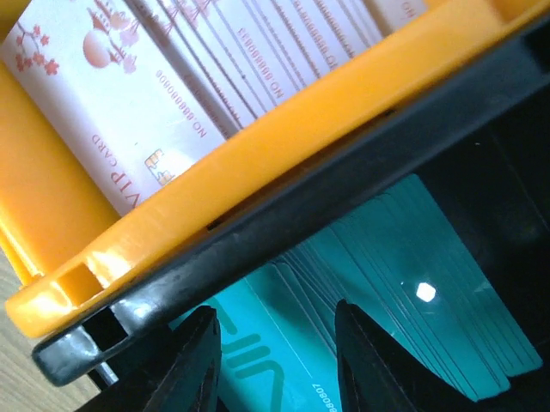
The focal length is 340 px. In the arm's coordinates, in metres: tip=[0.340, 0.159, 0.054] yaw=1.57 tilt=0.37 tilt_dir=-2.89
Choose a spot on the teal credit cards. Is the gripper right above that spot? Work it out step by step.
Teal credit cards: at (412, 249)
Where the gripper would land: (284, 292)
Offset right in the image ≈ 0.044 m
Offset up in the image ≈ 0.016 m
Image right, in the arm's axes = (cos(yaw), sin(yaw)) = (cos(1.57), sin(1.57)) = (0.001, 1.000)
Image up, in the arm's axes = (-sin(yaw), cos(yaw)) = (-1.000, 0.001)
Move = offset right · image right + offset up · image up = 0.044 · (0.001, 1.000) + 0.016 · (-1.000, 0.001) = (-0.016, 0.044) m
Target = tip + move = (0.340, 0.159) + (-0.016, 0.044) = (0.324, 0.203) m
Distance to move = √((-0.016)² + 0.044²) = 0.047 m
Lined up (within 0.02 m)? 0.047 ≥ 0.02, so no
